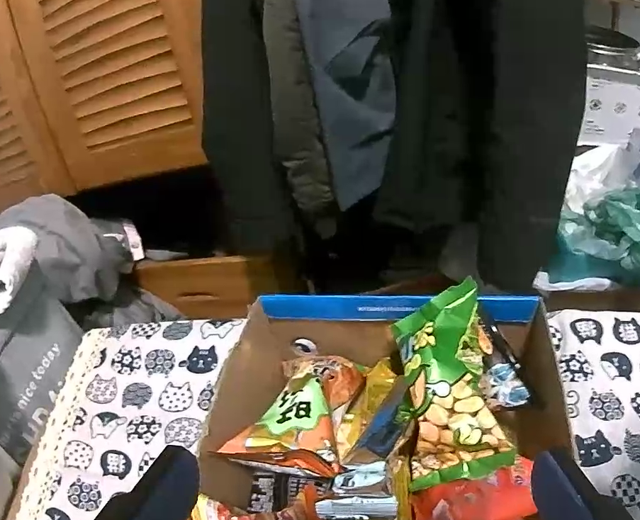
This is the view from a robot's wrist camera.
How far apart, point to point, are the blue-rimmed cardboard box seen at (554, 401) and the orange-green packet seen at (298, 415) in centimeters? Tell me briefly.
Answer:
Roughly 16.8 cm.
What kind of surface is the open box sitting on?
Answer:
It sits on a surface covered with a white cloth patterned with cats in black and grey.
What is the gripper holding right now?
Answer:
Nothing that I can see
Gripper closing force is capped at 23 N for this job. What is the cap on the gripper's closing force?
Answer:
23 N
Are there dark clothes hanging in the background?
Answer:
Yes, there are
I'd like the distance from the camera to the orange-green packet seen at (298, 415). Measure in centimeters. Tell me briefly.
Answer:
I'd say 26.5 cm.
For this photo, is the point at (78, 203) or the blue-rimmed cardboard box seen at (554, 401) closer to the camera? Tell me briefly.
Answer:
I'd say the blue-rimmed cardboard box seen at (554, 401).
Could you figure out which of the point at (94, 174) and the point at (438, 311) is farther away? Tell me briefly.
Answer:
That's the point at (94, 174).
